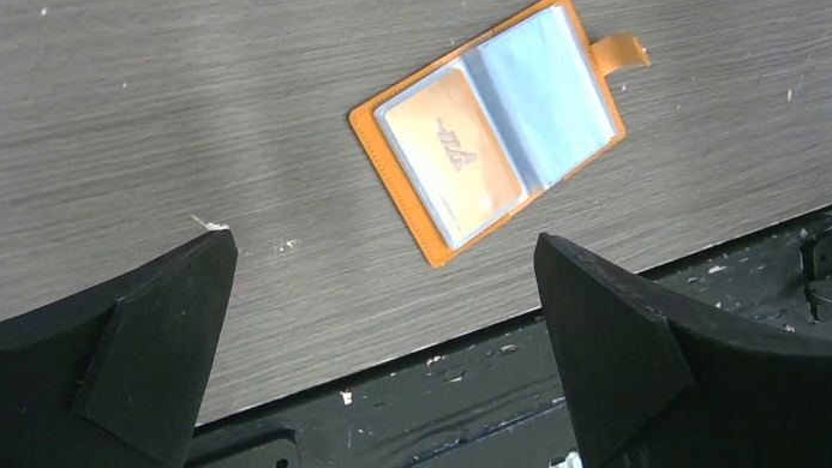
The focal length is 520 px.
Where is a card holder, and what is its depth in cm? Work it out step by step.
Pixel: (500, 119)
Opposite edges: (389, 192), (638, 43)
Apparent span = √((638 − 389)² + (192 − 43)²) = 290 px
Actual span ≈ 17.0 cm
Depth = focal length × actual span ÷ apparent span = 520 × 17.0 ÷ 290 = 30.5 cm
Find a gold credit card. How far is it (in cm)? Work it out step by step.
Pixel: (440, 131)
Opposite edges: (416, 85), (489, 223)
Apparent span = √((489 − 416)² + (223 − 85)²) = 156 px
Actual span ≈ 9.1 cm
Depth = focal length × actual span ÷ apparent span = 520 × 9.1 ÷ 156 = 30.3 cm
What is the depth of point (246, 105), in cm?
26.6
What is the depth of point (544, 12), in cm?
30.5
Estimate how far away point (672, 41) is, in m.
0.352
